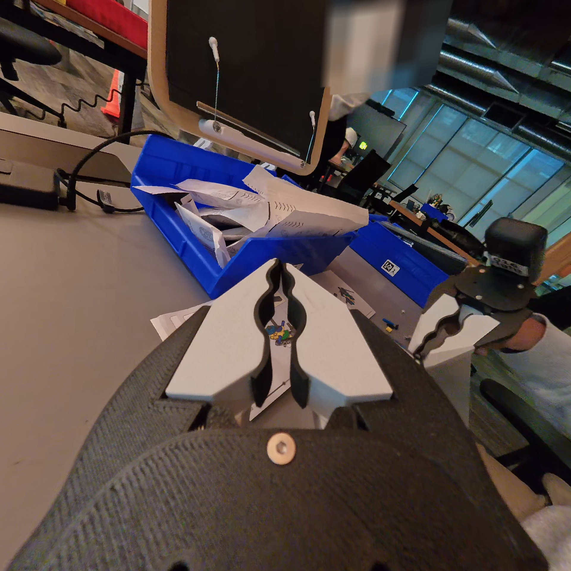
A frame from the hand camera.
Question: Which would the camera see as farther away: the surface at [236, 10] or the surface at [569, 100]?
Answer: The surface at [569, 100]

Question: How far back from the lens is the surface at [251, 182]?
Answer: 0.269 metres

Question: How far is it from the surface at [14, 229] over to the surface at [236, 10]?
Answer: 0.367 metres

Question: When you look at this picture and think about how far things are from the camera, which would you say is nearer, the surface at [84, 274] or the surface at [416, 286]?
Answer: The surface at [84, 274]

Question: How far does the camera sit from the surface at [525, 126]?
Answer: 4.605 metres

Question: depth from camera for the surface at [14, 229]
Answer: 0.228 metres

